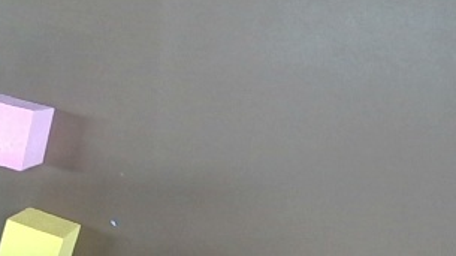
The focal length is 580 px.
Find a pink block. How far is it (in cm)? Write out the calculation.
Location: (6, 130)
Edge pixels: (0, 164), (14, 99)
Size in the image = √((14 − 0)² + (164 − 99)²) = 66 px
Physical size ≈ 6.7 cm
Depth = focal length × physical size ÷ size in the image = 580 × 6.7 ÷ 66 = 58.9 cm
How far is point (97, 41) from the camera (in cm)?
60.9
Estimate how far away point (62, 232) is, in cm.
60.4
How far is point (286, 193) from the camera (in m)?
0.64
